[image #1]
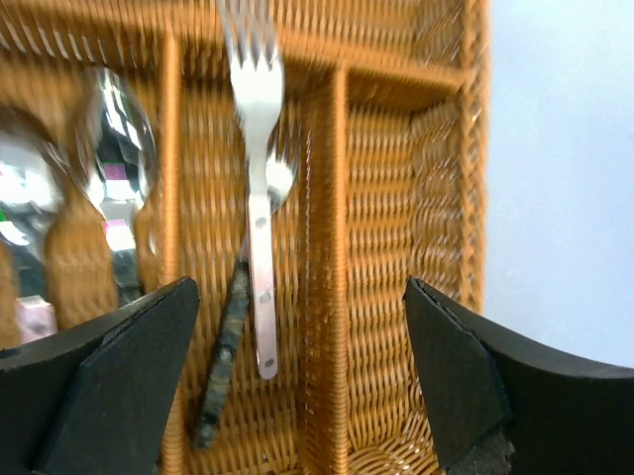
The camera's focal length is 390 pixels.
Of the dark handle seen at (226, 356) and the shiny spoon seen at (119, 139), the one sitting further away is the dark handle.
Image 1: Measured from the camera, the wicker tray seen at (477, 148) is 24.8 cm away.
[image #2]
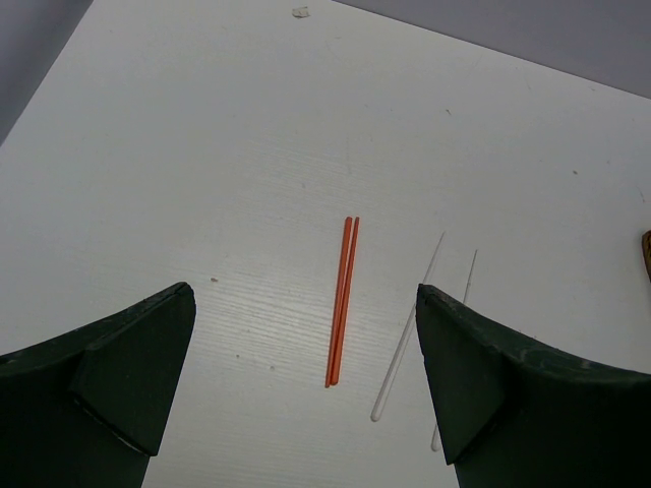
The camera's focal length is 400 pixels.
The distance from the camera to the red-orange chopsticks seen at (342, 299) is 42.1 cm.
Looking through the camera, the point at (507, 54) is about 64.8 cm away.
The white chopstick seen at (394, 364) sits 40.3 cm from the camera.
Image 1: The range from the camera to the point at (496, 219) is 31.6 cm.
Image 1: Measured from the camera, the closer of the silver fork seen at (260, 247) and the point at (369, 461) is the silver fork seen at (260, 247).
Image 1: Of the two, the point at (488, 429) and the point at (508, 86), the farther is the point at (508, 86).
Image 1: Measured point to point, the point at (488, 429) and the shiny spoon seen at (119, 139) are 19.1 cm apart.
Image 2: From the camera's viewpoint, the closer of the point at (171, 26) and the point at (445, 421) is the point at (445, 421).
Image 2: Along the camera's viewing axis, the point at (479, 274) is 46.8 cm out.
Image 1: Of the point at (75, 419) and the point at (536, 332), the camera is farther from the point at (536, 332).
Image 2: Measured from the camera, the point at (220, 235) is 42.4 cm away.
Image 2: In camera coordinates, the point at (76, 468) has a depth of 8.0 cm.
